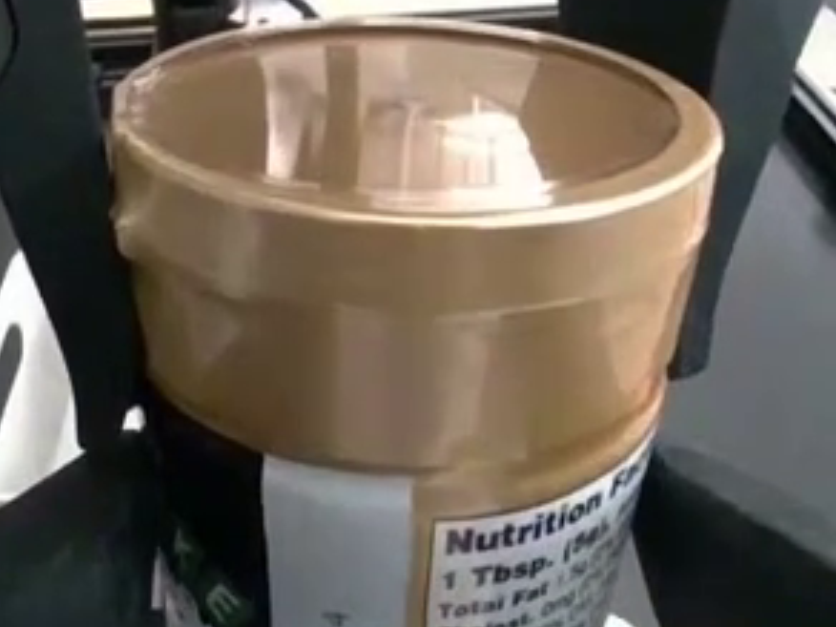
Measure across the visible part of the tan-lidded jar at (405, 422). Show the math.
Physical size ≈ 4.8 cm
Endpoints: (153, 422), (654, 422)
Apparent size = 654 - 153 = 501 px
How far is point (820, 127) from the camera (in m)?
0.548
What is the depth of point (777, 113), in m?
0.102
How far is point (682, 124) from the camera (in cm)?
8.4
